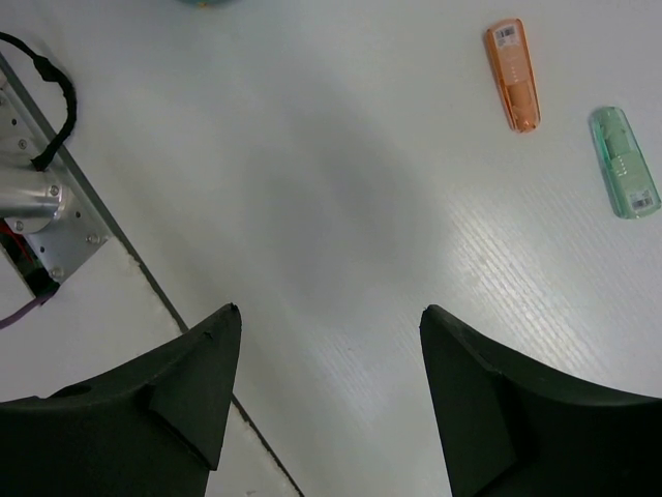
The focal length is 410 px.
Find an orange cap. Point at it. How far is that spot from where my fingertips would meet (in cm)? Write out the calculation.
Where the fingertips would meet: at (330, 312), depth ~ 14.9 cm
Orange cap: at (507, 38), depth ~ 30.5 cm
Ahead = object depth - fingertip depth = 30.5 - 14.9 = 15.6 cm
Right of the fingertips ~ 13.1 cm
Down from the fingertips ~ -18.4 cm
Straight-line distance = sqrt(ahead**2 + right**2 + down**2) = sqrt(15.6**2 + 13.1**2 + (-18.4)**2) = 27.5 cm
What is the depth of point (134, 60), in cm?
38.8
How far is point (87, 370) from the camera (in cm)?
43.0
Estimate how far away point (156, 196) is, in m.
0.397
